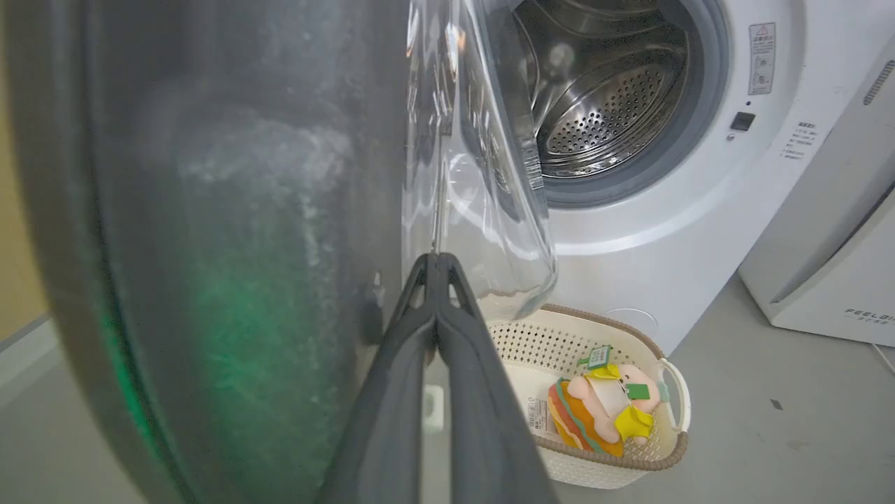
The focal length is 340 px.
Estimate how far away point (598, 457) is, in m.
0.402
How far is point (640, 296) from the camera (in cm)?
59.1
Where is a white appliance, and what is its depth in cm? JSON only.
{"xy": [815, 270], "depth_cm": 68.1}
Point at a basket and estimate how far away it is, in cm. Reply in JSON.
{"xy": [545, 341], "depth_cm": 63.3}
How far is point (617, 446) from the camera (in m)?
0.477
